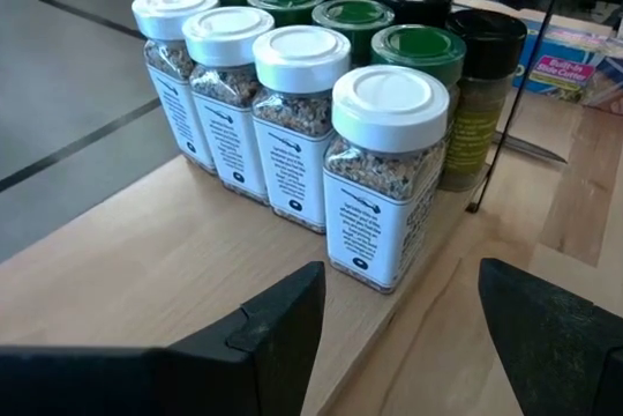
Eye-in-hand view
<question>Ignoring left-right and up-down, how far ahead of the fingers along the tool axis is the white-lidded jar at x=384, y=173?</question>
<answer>5.1 centimetres</answer>
